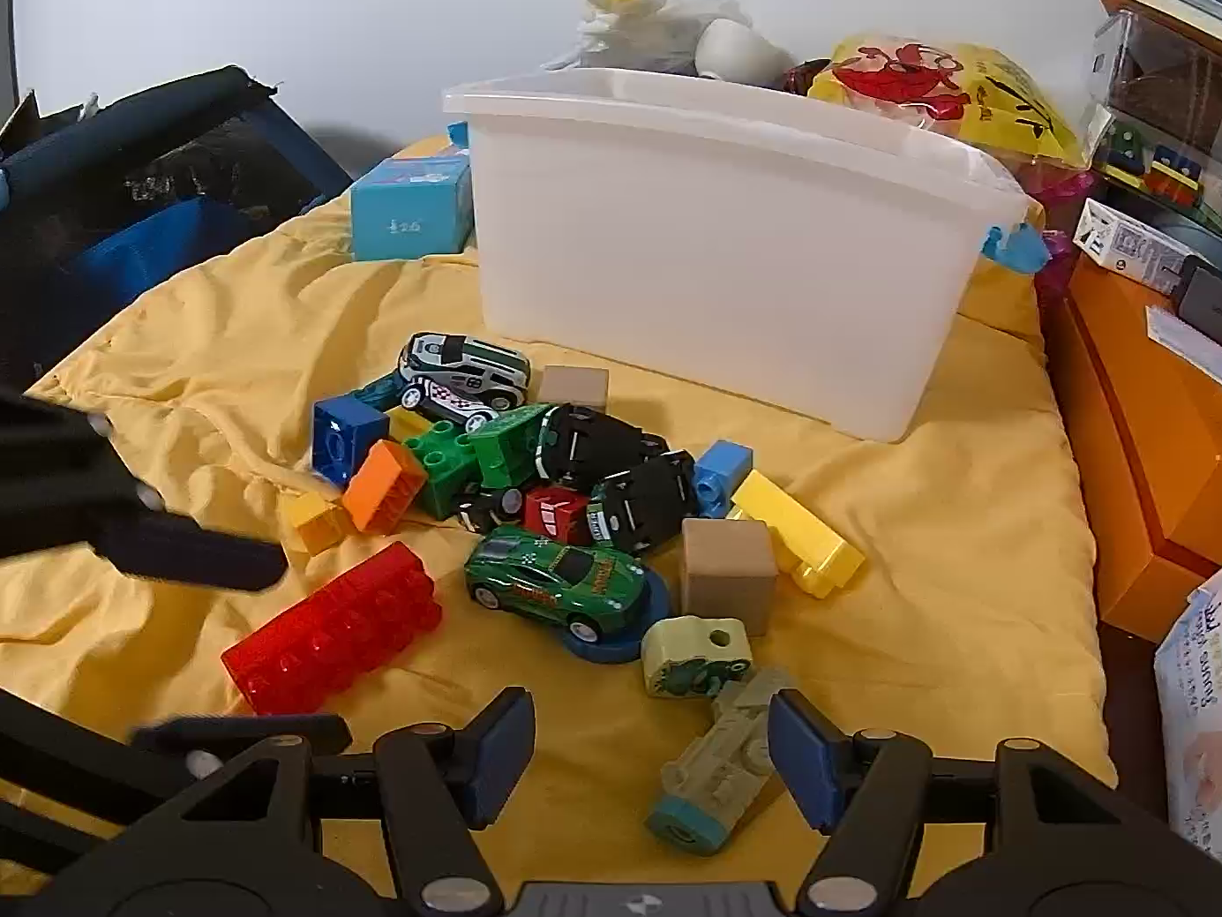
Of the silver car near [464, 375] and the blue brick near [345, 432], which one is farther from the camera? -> The silver car is farther.
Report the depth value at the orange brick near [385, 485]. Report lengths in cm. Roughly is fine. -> 23 cm.
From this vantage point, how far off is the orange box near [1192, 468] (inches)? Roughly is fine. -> I'd estimate 8 in.
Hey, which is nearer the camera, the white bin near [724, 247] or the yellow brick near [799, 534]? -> It looks like the yellow brick is nearer.
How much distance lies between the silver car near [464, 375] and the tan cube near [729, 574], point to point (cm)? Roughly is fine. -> Just about 16 cm.
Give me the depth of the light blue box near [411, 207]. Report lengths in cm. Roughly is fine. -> I'd estimate 39 cm.
